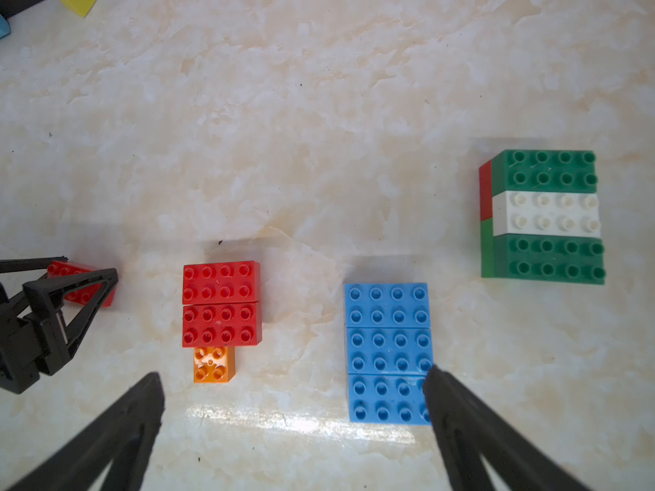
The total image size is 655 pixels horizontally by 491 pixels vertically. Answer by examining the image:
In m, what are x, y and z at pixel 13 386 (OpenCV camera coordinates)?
(-0.223, 0.093, 0.173)

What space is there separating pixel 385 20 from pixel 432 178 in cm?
17.3

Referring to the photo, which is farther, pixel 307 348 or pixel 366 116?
pixel 366 116

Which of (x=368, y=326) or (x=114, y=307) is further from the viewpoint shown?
(x=114, y=307)

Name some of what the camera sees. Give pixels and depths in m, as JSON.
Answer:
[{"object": "small orange brick", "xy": [213, 365], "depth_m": 0.237}]

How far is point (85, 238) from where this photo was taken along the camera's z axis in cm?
27.0

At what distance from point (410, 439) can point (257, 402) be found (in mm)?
136

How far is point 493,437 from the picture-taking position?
73mm

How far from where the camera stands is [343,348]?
10.14 inches

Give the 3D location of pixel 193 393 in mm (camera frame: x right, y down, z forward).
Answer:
(-129, 132, 252)

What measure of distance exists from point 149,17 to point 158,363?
37.4cm

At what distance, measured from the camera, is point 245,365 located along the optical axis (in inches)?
10.07

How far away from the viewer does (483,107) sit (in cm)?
28.7

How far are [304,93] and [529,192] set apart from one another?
22.3cm

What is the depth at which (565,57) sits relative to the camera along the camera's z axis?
292 mm

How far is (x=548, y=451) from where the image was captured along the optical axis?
0.248m

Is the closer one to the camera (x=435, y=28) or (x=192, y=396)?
(x=192, y=396)

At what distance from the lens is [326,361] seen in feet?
0.841
